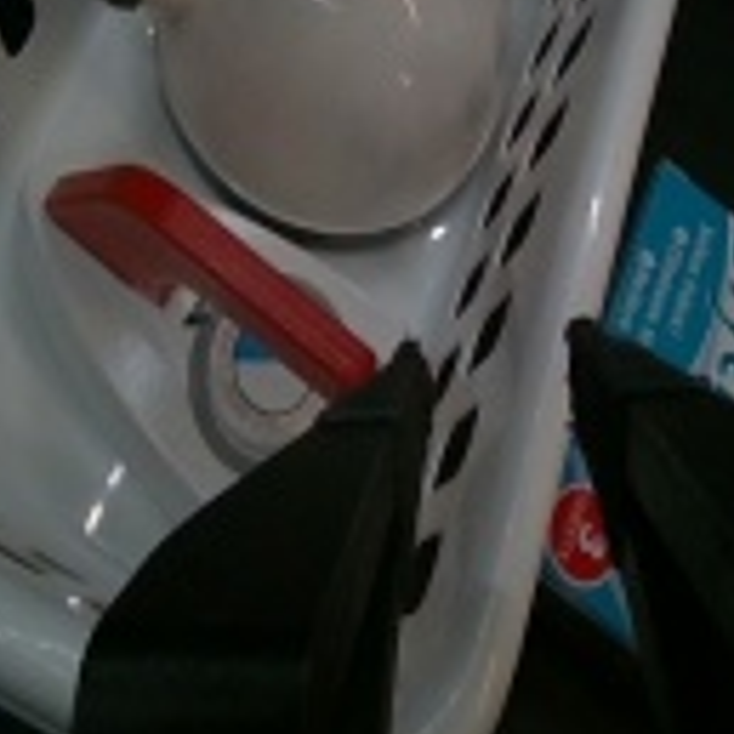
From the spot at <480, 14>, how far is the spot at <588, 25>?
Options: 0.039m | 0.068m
0.039m

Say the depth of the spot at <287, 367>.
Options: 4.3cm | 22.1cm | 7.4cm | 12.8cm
22.1cm

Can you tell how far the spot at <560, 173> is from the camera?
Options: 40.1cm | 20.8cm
20.8cm

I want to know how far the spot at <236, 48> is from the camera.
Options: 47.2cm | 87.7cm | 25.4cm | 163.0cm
25.4cm

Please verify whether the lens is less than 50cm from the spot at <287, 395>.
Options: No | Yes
Yes

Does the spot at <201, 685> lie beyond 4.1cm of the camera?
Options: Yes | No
Yes

